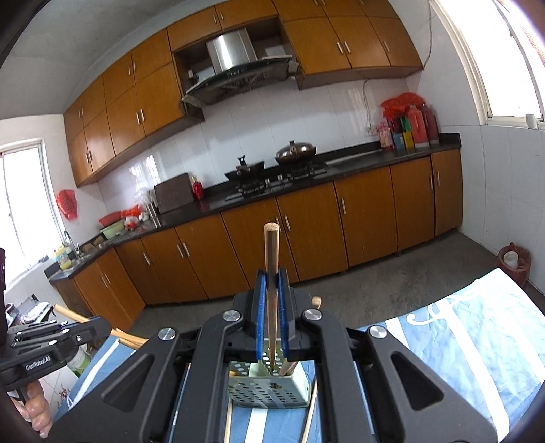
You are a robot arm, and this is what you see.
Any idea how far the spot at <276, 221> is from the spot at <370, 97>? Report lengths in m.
1.410 m
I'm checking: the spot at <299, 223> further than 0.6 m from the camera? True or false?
true
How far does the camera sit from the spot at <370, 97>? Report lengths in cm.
150.6 cm
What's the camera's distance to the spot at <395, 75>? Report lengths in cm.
130.7 cm
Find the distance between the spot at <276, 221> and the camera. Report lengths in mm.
1339 mm
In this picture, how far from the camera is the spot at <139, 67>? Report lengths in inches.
45.2 in
